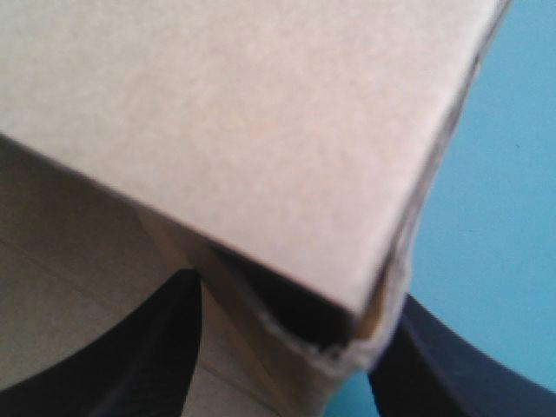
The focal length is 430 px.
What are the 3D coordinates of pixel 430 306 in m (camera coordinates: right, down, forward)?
(0.081, 0.063, 0.230)

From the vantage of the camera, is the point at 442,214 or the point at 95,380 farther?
the point at 442,214

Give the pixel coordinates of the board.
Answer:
(244, 122)

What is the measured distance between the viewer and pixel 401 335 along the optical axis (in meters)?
0.09

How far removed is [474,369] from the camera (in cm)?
7.4

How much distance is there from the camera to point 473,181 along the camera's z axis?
25.6 centimetres

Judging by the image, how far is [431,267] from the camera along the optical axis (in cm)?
23.8

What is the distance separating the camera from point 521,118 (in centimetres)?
27.1

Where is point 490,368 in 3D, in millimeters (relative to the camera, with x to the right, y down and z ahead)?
(37, 31, 75)

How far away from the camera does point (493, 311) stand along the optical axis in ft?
0.74

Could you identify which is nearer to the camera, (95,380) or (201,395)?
(95,380)

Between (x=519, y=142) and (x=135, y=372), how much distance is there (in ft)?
0.87

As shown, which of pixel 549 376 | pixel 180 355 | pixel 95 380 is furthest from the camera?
pixel 549 376

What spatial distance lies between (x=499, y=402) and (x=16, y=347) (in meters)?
0.25

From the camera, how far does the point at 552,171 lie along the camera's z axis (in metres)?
0.26

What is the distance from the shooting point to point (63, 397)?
6.2cm

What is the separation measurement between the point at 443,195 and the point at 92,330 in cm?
21.1

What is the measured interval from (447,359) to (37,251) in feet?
0.81
